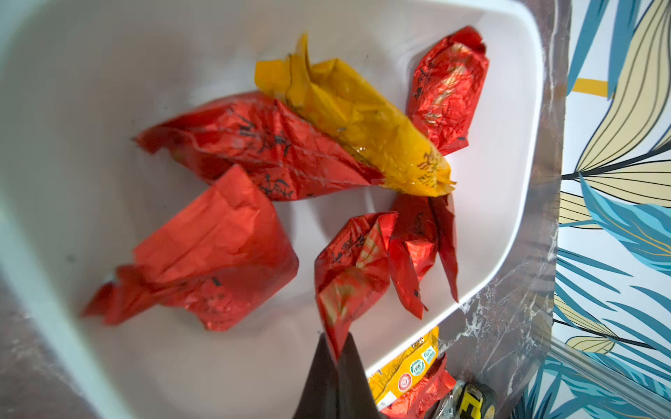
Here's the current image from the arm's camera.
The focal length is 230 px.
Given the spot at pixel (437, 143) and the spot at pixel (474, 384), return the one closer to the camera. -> The spot at pixel (437, 143), by the look of it.
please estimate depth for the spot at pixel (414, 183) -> Roughly 0.116 m from the viewpoint.
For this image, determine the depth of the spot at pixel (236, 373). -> Close to 0.119 m.
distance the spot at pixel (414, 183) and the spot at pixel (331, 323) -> About 0.072 m, straight-line.
